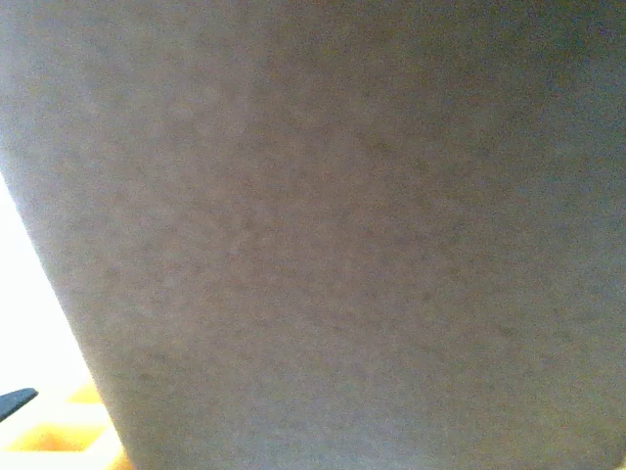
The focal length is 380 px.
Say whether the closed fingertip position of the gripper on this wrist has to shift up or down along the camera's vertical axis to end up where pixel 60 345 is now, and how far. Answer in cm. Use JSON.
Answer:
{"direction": "down", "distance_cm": 13.8}

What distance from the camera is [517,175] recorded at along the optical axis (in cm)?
1.4

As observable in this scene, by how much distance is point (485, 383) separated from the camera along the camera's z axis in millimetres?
18

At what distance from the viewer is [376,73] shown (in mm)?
13

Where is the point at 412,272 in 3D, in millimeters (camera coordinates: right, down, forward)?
(4, 2, 16)

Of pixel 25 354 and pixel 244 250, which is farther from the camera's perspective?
pixel 25 354

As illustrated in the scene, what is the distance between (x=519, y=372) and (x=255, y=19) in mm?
18

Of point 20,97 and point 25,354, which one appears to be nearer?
point 20,97

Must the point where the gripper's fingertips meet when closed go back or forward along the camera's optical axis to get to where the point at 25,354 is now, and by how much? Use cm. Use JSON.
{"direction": "forward", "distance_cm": 44.6}

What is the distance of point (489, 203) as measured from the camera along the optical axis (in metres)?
0.014

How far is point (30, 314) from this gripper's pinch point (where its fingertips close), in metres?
0.582

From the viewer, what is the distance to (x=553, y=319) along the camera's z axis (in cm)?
1.6

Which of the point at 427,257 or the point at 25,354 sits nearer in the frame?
the point at 427,257

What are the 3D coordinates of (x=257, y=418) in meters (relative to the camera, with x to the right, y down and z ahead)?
(-0.003, 0.010, 0.020)

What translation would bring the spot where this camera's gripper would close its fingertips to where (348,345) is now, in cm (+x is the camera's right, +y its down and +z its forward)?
(0.1, -2.5, -7.8)

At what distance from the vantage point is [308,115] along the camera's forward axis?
0.013 meters

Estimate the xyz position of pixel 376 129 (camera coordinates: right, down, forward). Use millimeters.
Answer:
(2, -4, 13)

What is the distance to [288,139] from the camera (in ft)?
0.045

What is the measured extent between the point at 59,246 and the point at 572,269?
0.021 m

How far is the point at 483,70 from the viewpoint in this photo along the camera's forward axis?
1.2 centimetres

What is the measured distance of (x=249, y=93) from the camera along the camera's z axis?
0.043 feet
